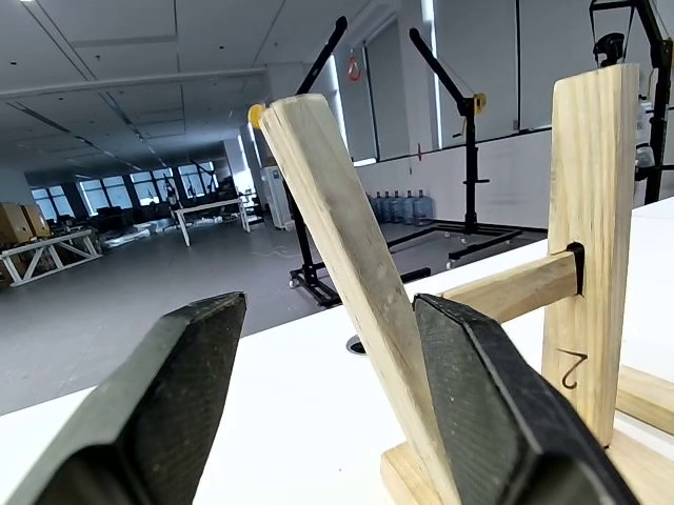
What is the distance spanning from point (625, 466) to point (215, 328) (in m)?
0.237

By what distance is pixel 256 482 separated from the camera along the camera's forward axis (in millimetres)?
242

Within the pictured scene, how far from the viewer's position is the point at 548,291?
17.5 centimetres

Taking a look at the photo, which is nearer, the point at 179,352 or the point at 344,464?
the point at 179,352

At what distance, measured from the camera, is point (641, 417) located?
0.750 feet

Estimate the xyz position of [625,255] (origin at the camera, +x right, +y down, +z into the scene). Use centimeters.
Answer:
(15.6, -1.1, 17.3)

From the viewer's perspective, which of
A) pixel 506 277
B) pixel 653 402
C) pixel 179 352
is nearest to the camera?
pixel 179 352

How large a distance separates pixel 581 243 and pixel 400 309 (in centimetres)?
12.9

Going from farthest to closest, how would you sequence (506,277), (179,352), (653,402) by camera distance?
(653,402) > (506,277) > (179,352)

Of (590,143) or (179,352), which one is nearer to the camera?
(179,352)

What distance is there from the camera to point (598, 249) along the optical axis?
174 mm

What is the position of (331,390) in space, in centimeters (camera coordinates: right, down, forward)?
(-0.6, 11.7, 32.4)

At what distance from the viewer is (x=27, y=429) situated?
34.6 centimetres

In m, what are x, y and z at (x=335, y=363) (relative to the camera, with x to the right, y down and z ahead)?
(-0.002, 0.102, 0.367)

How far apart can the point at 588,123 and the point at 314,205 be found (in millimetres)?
160

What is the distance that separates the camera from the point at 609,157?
0.533ft

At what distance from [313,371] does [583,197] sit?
0.945 feet

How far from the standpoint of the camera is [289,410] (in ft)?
1.010

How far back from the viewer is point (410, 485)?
0.619ft

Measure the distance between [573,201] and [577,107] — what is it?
50mm

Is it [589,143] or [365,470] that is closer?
[589,143]

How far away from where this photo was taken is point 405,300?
0.420ft

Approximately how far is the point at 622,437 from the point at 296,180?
25.1 centimetres
